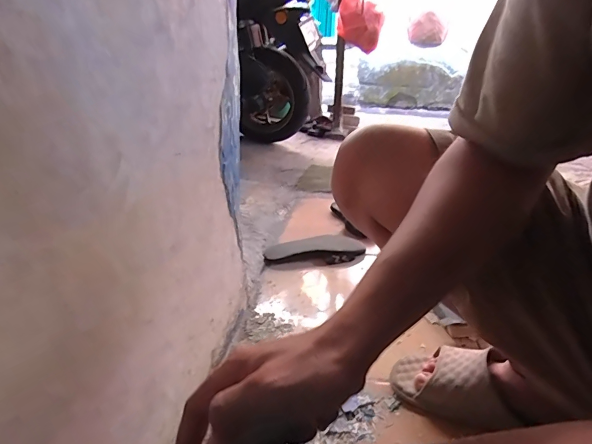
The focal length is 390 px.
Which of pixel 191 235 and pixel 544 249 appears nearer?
pixel 544 249

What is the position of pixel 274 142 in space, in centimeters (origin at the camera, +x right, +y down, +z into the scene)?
(-11.2, -43.3, 215.2)

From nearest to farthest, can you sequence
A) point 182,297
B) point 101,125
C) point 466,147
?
1. point 101,125
2. point 466,147
3. point 182,297

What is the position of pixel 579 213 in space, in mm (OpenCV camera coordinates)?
(258, -8, 344)

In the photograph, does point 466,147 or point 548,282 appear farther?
point 548,282

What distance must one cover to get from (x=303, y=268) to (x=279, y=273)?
0.05m

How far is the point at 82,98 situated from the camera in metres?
0.25

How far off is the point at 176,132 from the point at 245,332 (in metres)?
0.38

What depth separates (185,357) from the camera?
46.0 centimetres

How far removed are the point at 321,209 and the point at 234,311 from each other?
0.63 meters

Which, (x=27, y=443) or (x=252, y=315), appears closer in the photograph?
(x=27, y=443)

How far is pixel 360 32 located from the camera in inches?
91.36

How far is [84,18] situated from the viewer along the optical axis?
253mm

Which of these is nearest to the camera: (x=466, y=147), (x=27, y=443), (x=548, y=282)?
(x=27, y=443)

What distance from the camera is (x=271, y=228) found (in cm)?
104.9

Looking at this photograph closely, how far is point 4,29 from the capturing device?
0.640ft

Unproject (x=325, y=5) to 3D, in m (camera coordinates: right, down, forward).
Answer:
(0.173, -1.266, 2.288)

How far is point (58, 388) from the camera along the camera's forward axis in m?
0.26

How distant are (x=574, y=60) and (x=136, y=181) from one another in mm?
326

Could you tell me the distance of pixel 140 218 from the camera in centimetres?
33.9

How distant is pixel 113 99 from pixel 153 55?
0.08 m

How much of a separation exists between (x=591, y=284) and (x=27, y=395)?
16.48 inches

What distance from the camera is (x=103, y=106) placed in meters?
0.27
